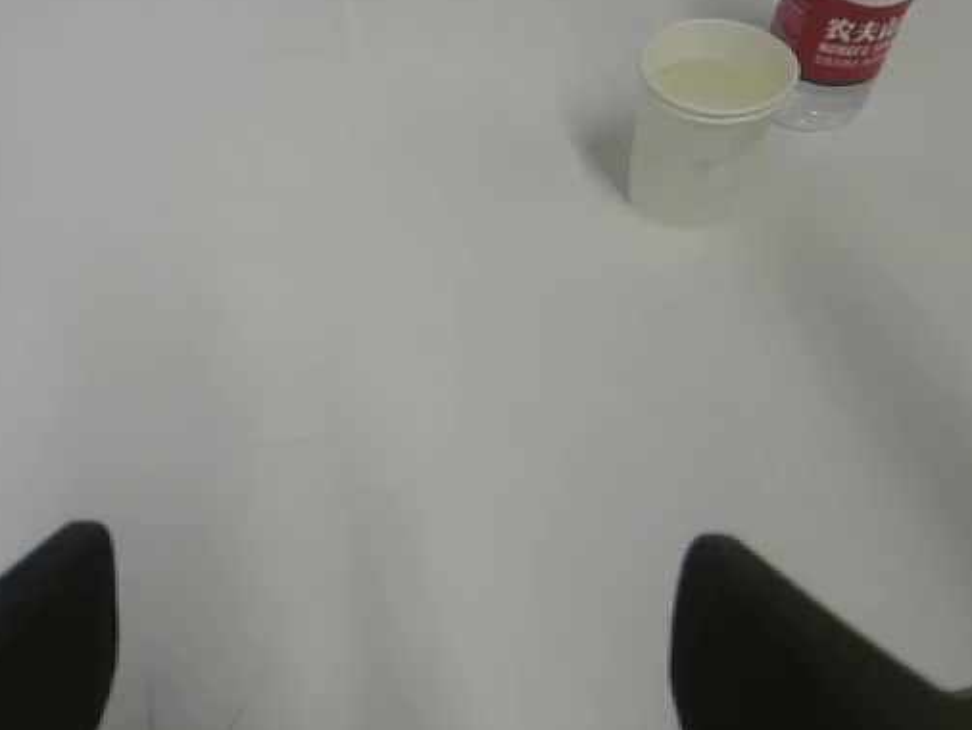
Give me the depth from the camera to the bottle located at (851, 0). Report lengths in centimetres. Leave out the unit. 45.1
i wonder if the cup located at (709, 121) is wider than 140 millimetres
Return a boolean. False
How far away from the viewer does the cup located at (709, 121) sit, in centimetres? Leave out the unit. 41.2
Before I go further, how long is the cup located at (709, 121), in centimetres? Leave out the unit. 9.6
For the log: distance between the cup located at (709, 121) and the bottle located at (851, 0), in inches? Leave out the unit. 4.3
